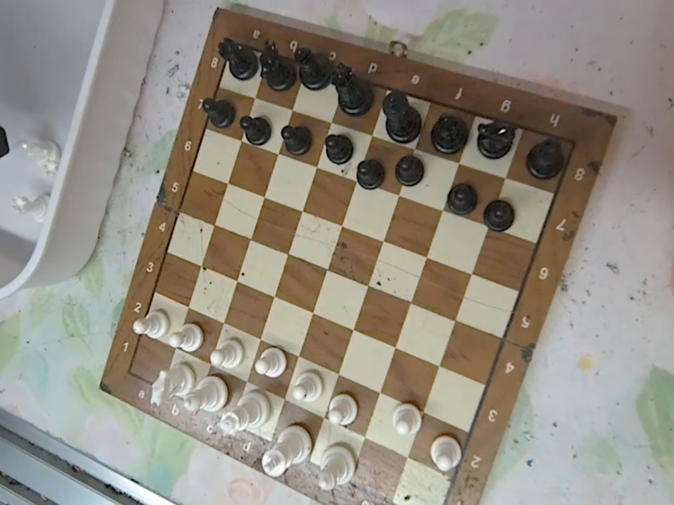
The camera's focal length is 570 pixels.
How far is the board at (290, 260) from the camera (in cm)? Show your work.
Actual size ≈ 23.9 cm
Edge pixels: (151, 214), (536, 342)
Size in the image = √((536 - 151)² + (342 - 214)²) = 406 px
Depth = focal length × actual size / size in the image = 570 × 23.9 / 406 = 33.6 cm
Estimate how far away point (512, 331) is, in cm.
30.3
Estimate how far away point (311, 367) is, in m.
0.334
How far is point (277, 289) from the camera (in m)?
0.341
